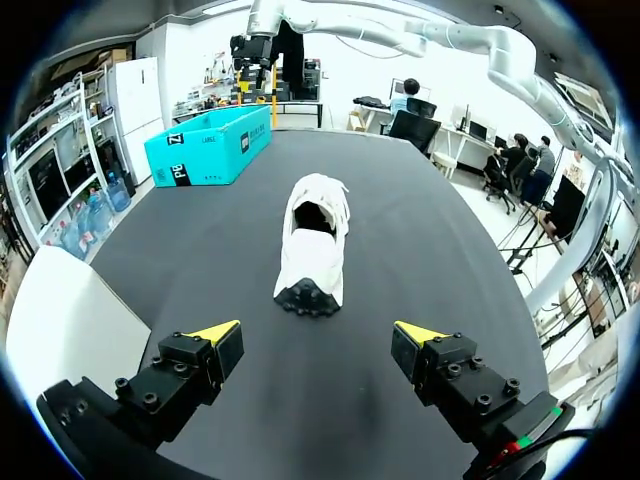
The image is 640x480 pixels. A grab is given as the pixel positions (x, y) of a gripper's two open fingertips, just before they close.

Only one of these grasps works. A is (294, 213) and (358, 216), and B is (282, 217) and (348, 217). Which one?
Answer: B

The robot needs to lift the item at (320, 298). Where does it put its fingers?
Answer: [[279, 224], [348, 227]]

